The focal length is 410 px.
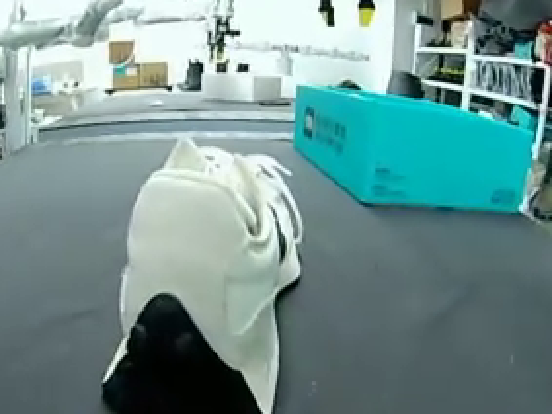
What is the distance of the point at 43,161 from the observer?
728 mm

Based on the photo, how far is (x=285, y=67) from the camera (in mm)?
4046

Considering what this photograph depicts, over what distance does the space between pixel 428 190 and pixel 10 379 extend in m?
0.535

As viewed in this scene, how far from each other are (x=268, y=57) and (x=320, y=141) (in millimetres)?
3733

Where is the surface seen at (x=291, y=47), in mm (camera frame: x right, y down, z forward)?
(191, -1688, 4111)

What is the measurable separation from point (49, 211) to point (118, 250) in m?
0.167

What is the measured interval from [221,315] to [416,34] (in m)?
5.355

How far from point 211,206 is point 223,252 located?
0.019m

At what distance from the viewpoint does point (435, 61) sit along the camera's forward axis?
456.7 centimetres

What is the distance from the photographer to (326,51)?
165.52 inches

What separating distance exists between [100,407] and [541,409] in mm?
268

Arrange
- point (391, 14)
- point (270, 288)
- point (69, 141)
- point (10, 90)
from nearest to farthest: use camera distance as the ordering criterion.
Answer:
point (270, 288)
point (69, 141)
point (10, 90)
point (391, 14)

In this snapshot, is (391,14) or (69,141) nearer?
(69,141)

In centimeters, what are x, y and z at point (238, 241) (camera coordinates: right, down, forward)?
(-1.5, 1.3, 16.2)

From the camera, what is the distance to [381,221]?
19.15 inches

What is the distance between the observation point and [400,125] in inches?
20.15

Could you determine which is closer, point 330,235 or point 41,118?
point 330,235

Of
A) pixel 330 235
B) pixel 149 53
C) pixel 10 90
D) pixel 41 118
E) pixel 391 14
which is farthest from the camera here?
pixel 391 14

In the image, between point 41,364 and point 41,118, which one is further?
point 41,118

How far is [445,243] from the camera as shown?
0.442 meters

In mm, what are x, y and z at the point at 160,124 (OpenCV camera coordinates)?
(-374, -286, 1317)

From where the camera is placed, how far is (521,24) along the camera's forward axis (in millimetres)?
2767

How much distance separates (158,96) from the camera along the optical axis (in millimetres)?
2290
